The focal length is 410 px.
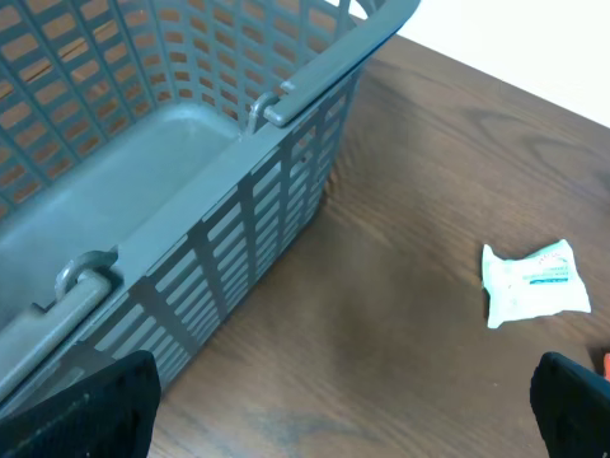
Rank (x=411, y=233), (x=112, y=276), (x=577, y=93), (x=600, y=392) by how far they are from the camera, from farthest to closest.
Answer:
1. (x=577, y=93)
2. (x=411, y=233)
3. (x=112, y=276)
4. (x=600, y=392)

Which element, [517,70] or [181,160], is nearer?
[181,160]

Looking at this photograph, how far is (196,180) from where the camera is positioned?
177mm

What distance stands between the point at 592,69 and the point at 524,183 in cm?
19.1

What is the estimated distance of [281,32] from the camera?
362 mm

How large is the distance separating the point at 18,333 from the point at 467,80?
24.69 inches

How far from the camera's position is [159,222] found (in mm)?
167

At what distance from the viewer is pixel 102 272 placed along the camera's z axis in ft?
0.509

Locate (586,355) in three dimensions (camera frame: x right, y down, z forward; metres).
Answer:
(0.297, 0.134, 0.407)

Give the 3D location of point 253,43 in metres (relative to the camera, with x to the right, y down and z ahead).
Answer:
(-0.047, -0.172, 0.389)

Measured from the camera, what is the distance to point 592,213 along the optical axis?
1.616 ft

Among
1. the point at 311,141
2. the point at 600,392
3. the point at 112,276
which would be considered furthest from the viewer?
the point at 311,141

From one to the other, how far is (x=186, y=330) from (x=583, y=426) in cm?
27.3

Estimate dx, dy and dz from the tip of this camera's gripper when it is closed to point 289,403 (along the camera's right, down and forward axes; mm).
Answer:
(-22, 129, 291)

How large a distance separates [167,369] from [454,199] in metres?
0.367

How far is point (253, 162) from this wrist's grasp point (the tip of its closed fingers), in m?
0.114

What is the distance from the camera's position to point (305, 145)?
10.61 inches

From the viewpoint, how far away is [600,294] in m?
0.439

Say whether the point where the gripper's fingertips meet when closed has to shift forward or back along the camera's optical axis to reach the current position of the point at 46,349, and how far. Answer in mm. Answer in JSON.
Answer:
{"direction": "forward", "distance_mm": 41}

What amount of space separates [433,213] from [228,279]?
0.920ft

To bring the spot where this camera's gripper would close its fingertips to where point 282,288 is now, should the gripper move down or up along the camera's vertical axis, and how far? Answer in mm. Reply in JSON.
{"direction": "down", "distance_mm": 28}

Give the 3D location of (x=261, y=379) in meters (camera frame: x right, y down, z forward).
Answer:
(-0.041, 0.143, 0.396)

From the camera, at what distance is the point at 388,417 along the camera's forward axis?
0.380m

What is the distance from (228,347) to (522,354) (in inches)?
11.84

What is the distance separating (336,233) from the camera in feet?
1.548

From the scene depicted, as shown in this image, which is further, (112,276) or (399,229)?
(399,229)
